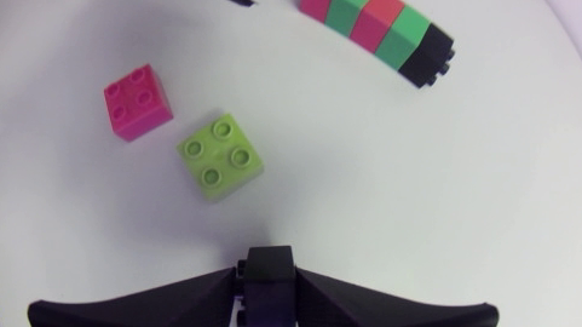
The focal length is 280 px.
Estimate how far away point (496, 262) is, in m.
0.144
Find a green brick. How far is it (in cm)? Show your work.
Pixel: (220, 156)
Edges: (192, 175), (247, 140)
Apparent size = sqrt((247 - 192)**2 + (175 - 140)**2) = 65 px
Actual size ~ 3.1 cm
Depth = focal length * actual size / apparent size = 280 * 3.1 / 65 = 13.4 cm
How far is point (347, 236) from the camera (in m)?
0.144
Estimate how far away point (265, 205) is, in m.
0.144
